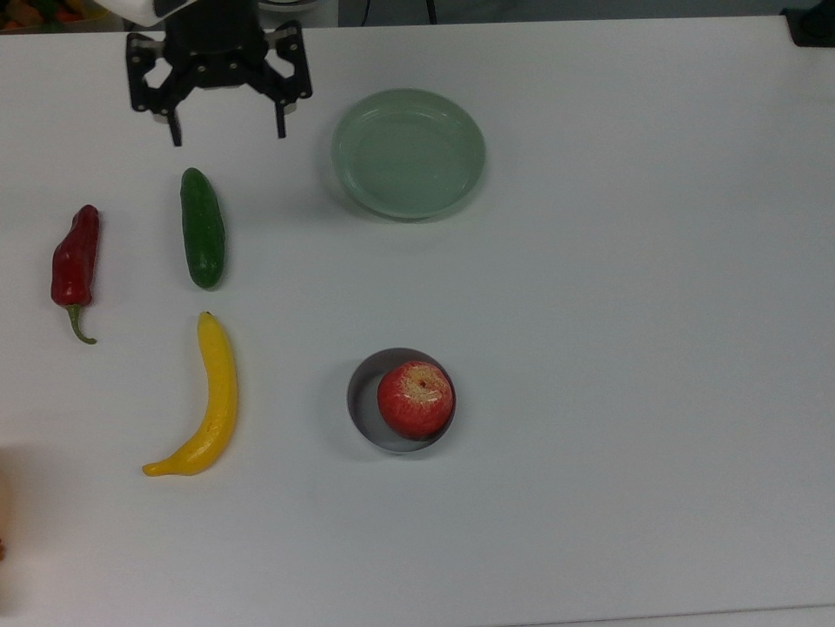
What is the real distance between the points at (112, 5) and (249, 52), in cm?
13.5
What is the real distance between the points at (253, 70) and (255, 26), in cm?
4.3
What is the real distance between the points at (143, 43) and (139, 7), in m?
0.122
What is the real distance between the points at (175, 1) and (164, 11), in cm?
1.0
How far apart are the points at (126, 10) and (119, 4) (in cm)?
0.6
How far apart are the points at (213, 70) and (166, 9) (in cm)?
11.5
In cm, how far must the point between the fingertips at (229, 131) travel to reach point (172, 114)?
5.8
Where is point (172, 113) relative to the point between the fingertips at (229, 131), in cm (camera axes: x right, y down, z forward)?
-4.2, -0.7, -3.9
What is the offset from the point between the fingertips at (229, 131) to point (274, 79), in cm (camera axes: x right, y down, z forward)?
4.4, -3.7, -3.3
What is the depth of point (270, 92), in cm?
65.6
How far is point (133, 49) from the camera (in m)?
0.608
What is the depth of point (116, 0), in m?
0.503
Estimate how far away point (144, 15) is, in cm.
50.2
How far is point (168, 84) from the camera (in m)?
0.658
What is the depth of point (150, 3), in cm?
50.1
